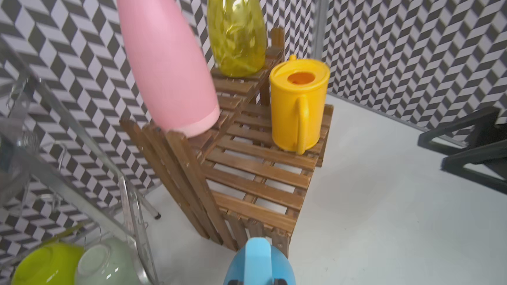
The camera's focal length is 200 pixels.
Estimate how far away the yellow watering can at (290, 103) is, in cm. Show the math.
Real size ≈ 8.1 cm
Edge pixels: (271, 100), (323, 109)
Apparent size = √((323 − 271)² + (109 − 100)²) = 53 px
Distance = focal length × real size ÷ apparent size = 200 × 8.1 ÷ 53 = 30.6 cm
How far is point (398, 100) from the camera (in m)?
0.637
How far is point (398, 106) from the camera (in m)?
0.643
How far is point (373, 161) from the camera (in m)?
0.525
